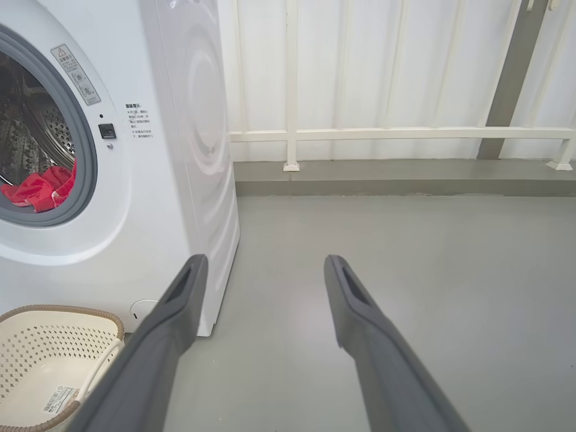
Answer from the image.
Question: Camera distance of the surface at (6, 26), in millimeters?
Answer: about 364 millimeters

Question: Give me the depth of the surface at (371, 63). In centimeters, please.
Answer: about 127.2 centimeters

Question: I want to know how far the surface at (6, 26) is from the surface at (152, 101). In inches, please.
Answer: about 8.7 inches

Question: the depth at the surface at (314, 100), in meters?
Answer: about 1.346 meters

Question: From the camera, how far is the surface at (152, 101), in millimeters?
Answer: about 397 millimeters

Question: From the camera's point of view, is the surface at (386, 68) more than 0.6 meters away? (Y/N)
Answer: Y

